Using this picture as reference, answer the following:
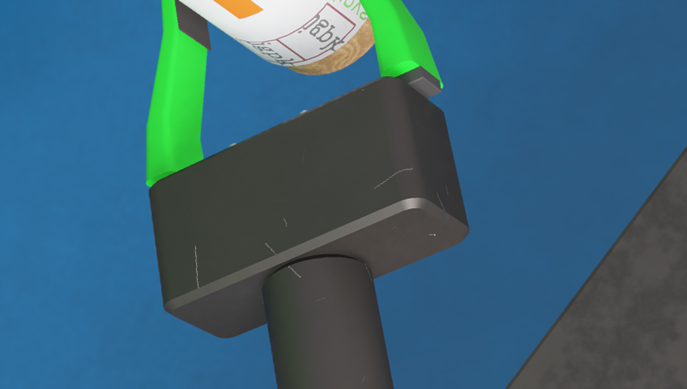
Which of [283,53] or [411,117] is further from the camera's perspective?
[283,53]

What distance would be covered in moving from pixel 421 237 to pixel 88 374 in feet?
3.37

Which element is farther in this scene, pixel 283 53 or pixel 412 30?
pixel 283 53

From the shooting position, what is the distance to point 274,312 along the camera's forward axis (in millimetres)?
739

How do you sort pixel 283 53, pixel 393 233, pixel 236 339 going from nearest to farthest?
pixel 393 233
pixel 283 53
pixel 236 339

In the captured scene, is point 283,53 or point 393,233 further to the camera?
point 283,53

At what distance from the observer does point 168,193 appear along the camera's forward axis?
78.1 centimetres

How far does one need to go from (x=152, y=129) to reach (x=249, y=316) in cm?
9.3

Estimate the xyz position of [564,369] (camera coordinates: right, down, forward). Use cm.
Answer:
(12.1, 9.6, 106.2)

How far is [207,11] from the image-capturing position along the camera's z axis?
810mm

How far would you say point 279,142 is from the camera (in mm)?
760

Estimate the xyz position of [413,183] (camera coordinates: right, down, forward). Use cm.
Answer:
(2.6, -0.4, 72.3)

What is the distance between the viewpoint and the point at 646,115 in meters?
1.79

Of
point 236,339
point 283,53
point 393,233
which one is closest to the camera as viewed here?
point 393,233

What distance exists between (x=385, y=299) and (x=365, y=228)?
101.8 cm

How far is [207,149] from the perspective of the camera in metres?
1.79

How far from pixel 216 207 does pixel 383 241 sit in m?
0.07

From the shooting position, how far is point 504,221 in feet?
5.78

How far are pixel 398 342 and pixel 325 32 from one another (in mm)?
922

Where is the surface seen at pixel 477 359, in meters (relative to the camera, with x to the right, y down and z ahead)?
(0.120, 0.147, 1.724)

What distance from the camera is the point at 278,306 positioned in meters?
0.74

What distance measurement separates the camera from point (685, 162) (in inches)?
43.22

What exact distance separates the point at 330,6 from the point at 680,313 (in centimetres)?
34.6
